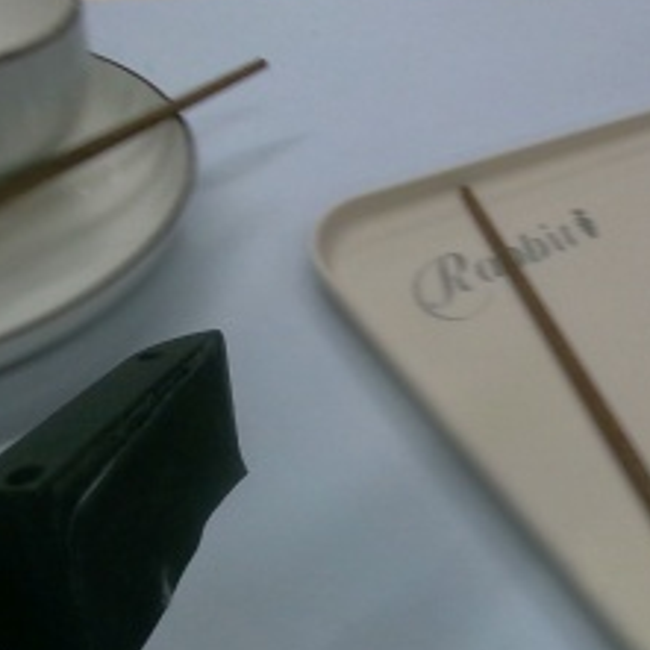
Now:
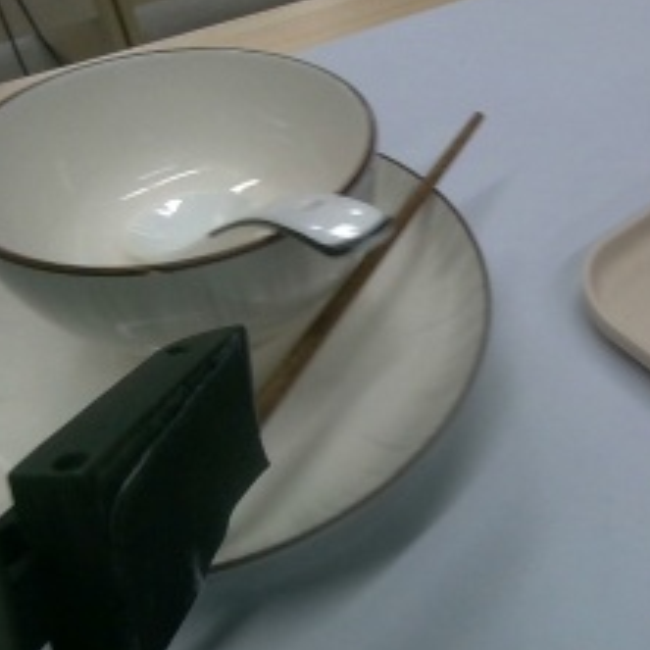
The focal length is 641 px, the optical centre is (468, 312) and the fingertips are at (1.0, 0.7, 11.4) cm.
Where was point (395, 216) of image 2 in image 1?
[119, 127]
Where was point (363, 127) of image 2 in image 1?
[61, 2]
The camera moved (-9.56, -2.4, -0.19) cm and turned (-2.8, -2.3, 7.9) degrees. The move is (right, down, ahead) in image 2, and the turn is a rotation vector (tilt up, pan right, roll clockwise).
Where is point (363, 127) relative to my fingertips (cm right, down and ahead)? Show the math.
Match in image 1: (61, 2)
Lens distortion: small
Corrected for the turn = (61, 2) rotated by (2.8, 2.3, -7.9) degrees = (47, 29)
Disparity in x = 47 - 363 = -316 px
Pixels from centre = 47 - 468 = -421 px
Depth = (focal length * move right - pixels from centre * move ahead) / disparity = (641 * (-9.56) - (-421) * (-0.19)) / (-316) = (-6127.96 - 79.99) / (-316) = -6207.95 / (-316) = 19.6 cm
Right of the camera = (x - centre x) * depth / focal length = (363 - 468) * 19.6 / 641 = -3.2 cm
Down from the camera = (y - centre y) * depth / focal length = (127 - 312) * 19.6 / 641 = -5.7 cm
Offset = (right, down, depth) - fingertips = (-3.2, -5.7, 19.6) - (1.0, 0.7, 11.4) = (-4.2, -6.4, 8.2) cm
Between the fingers? no
